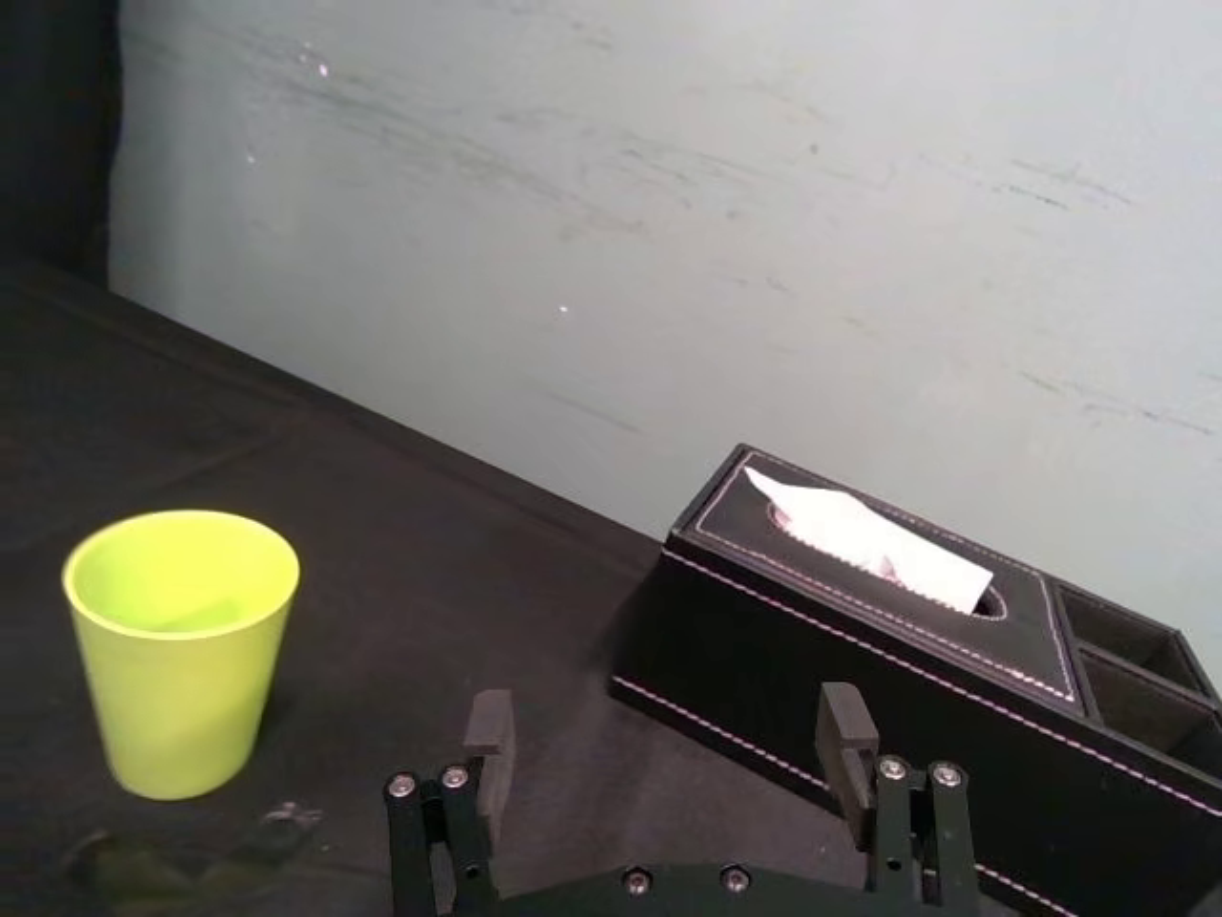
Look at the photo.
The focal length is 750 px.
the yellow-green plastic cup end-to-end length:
94 mm.
